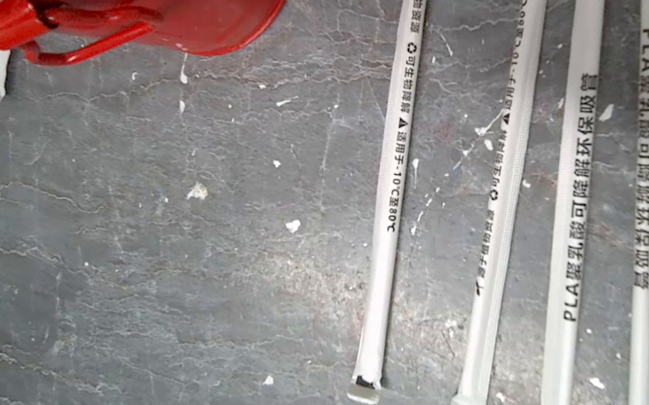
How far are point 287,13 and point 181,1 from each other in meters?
0.054

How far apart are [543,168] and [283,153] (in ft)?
0.381

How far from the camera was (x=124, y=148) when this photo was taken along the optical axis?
28.5 centimetres

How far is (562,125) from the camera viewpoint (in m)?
0.185

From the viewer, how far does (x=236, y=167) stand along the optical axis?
0.257 metres

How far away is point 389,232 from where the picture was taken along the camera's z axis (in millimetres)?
221

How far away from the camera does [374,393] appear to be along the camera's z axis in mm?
237

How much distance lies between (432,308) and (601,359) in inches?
2.82

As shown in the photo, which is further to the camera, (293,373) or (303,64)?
(293,373)

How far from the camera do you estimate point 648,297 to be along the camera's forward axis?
0.176 metres

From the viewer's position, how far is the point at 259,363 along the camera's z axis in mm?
269

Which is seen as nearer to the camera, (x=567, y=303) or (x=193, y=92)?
(x=567, y=303)

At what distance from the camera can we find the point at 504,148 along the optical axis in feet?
0.631

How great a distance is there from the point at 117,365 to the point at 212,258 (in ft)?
0.273

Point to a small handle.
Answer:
(81,34)

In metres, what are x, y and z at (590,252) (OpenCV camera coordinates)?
(0.104, 0.019, 0.188)

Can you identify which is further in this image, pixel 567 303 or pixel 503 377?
pixel 503 377

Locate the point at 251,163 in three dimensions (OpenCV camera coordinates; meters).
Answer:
(-0.031, -0.018, 0.253)
